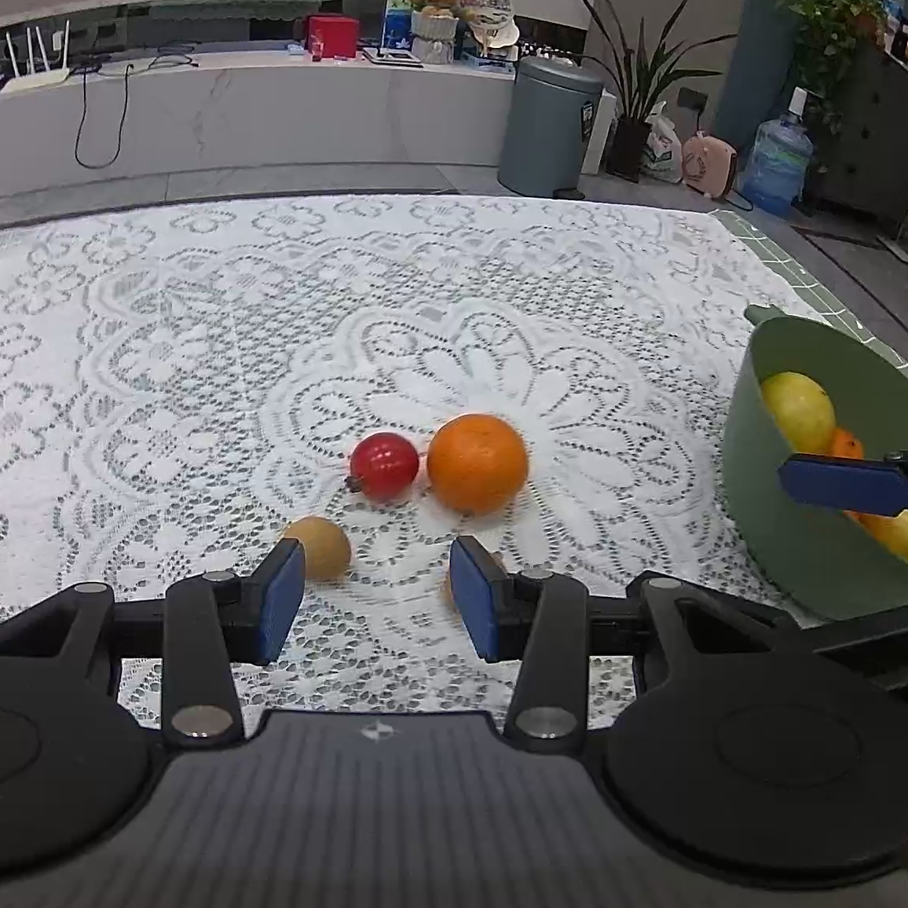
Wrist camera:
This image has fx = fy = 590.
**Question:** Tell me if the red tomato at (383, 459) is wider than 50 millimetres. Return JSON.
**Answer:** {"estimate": false}

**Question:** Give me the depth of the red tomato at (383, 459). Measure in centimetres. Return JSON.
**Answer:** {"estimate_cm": 26.3}

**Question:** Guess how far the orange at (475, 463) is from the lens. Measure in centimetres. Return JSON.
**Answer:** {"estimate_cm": 25.4}

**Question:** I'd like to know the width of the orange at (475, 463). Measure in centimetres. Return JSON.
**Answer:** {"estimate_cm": 4.6}

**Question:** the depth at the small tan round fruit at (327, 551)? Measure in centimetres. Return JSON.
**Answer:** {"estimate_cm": 23.2}

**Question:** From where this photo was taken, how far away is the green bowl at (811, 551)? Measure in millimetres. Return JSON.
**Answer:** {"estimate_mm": 208}

